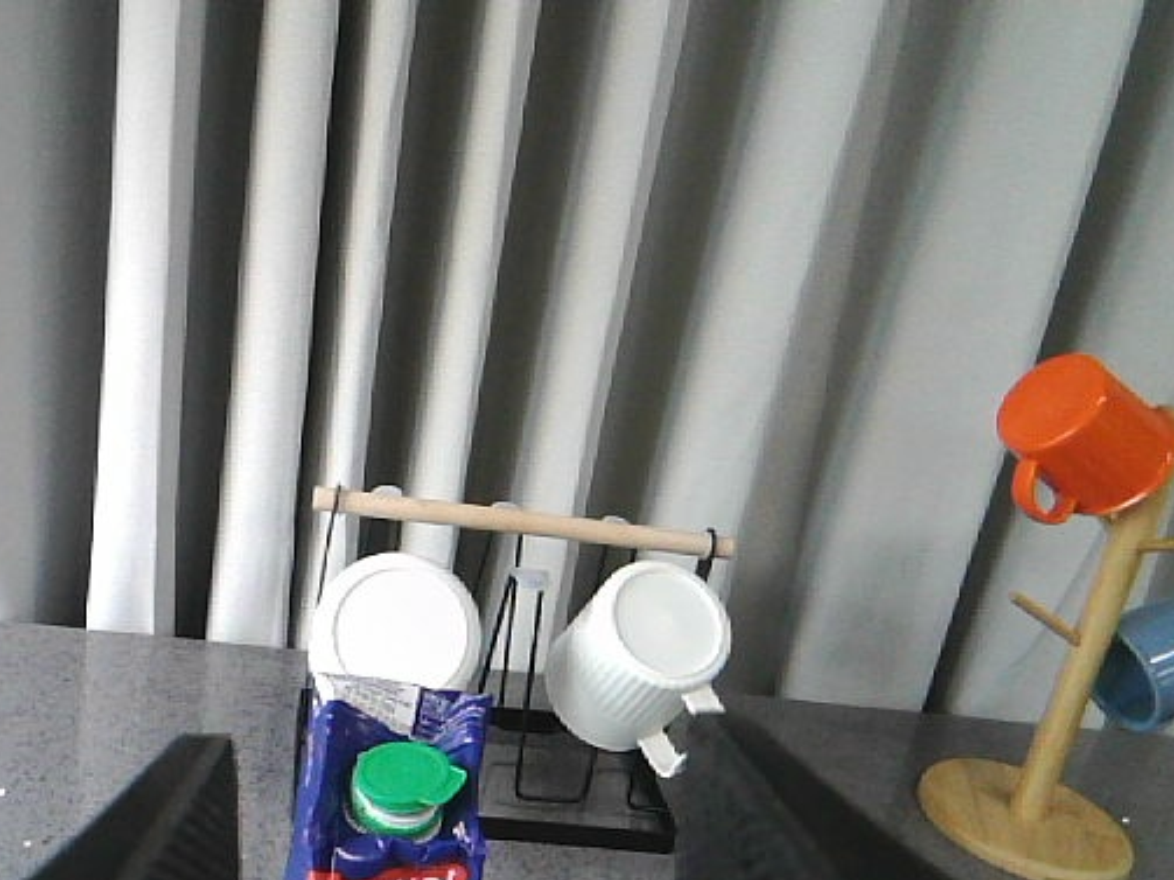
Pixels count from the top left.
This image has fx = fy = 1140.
Prompt: Let me know whether the cup at (1105, 449) exceeds 1.5 inches in width.
Response: yes

